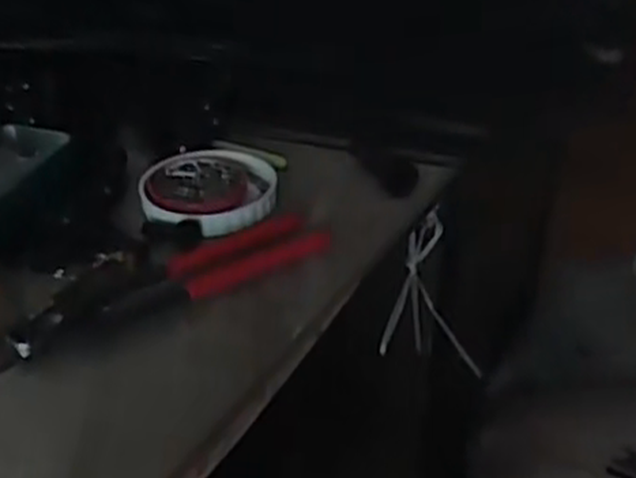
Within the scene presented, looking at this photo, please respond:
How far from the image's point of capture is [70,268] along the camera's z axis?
1.792 feet

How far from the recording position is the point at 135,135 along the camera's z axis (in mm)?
687

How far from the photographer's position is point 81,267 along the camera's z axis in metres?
0.549

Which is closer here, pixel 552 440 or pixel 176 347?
pixel 176 347

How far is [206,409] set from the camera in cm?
45.3

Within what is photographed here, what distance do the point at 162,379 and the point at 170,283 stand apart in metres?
0.071

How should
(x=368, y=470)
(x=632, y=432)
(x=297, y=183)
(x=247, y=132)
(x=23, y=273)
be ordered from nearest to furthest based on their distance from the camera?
(x=23, y=273) → (x=297, y=183) → (x=247, y=132) → (x=632, y=432) → (x=368, y=470)

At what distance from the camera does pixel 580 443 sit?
104.0cm

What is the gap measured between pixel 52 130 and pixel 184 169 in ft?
0.332

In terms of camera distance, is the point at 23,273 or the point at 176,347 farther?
the point at 23,273

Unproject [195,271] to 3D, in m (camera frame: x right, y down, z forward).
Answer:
(-0.071, 0.019, 0.525)

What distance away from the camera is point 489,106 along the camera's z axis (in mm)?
1003

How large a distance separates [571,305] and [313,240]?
0.567 m

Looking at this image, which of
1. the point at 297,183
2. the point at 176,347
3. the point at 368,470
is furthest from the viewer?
the point at 368,470

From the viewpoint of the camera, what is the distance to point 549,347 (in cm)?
107.4

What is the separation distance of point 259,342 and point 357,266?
0.286 ft

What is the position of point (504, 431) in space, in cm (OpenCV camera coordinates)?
(21.6, 22.4, 108.1)

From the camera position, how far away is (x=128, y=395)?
1.487 ft

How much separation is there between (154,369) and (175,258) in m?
0.090

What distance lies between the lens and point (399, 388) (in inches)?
42.09

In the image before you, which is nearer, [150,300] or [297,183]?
[150,300]

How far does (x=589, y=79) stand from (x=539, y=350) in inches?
11.93

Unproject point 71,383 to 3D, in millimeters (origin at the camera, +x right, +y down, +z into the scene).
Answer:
(-126, 74, 455)
